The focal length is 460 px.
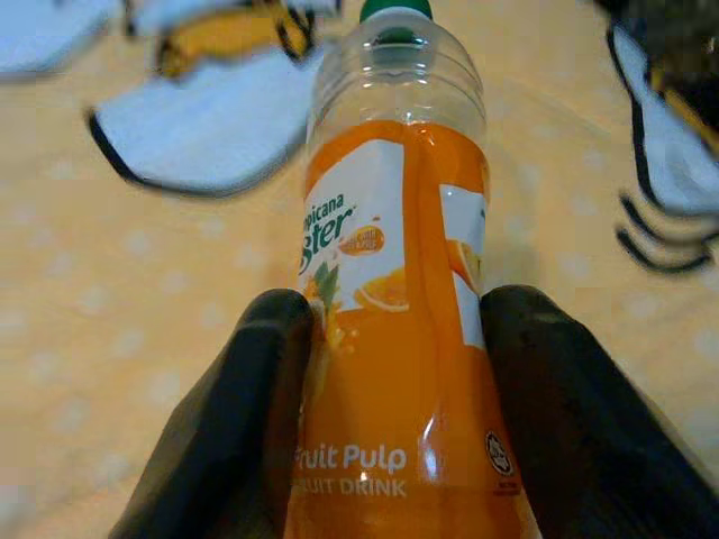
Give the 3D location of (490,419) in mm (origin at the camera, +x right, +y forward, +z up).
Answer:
(25, 85, -29)

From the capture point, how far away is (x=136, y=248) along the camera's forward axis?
189 mm

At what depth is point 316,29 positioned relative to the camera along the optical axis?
27.4cm

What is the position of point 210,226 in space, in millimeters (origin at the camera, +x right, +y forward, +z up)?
(-62, 192, 17)

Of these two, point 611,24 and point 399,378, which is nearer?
point 399,378

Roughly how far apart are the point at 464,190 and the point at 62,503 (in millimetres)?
146

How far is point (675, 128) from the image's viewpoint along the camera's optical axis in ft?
0.722

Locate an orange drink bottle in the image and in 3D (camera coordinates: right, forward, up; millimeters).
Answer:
[393, 281], at (7, 96, -3)

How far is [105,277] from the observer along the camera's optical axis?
18.1cm

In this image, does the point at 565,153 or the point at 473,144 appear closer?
the point at 473,144

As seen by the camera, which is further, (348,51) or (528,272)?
(528,272)

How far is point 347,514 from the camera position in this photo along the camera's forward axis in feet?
0.255

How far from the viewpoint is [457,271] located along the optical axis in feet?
0.328

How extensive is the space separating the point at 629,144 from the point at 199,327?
0.204 m

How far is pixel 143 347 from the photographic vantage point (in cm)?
16.2

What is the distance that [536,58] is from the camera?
0.250m

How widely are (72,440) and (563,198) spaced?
0.200 m
